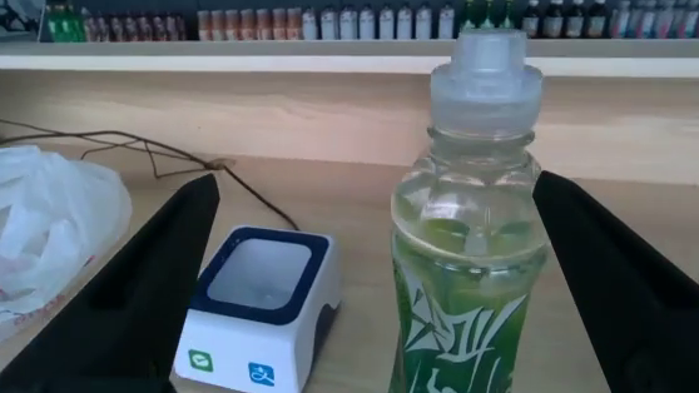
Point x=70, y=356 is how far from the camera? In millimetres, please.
64 millimetres
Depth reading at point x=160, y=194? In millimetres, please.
570 millimetres
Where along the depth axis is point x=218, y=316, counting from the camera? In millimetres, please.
275 millimetres
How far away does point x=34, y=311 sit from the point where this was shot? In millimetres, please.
324 millimetres
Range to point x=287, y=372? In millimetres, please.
259 millimetres
